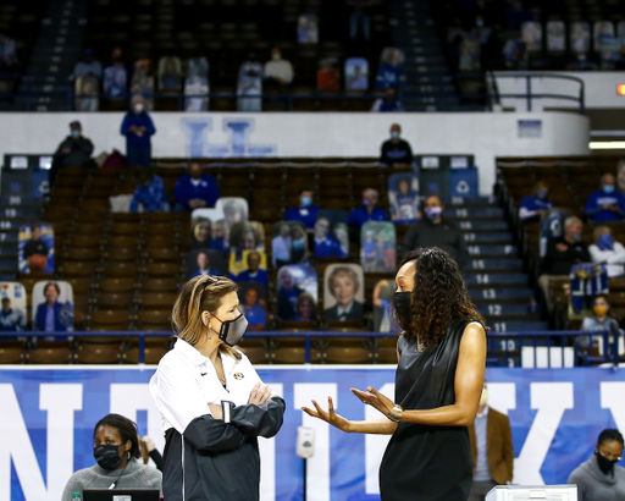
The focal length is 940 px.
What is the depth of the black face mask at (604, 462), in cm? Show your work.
Endpoints: (595, 453), (616, 462)
True size ≈ 16.2 cm
Apparent size = √((616 − 595)² + (462 − 453)²) = 23 px
Distance = focal length × true size ÷ apparent size = 940 × 16.2 ÷ 23 = 662.1 cm
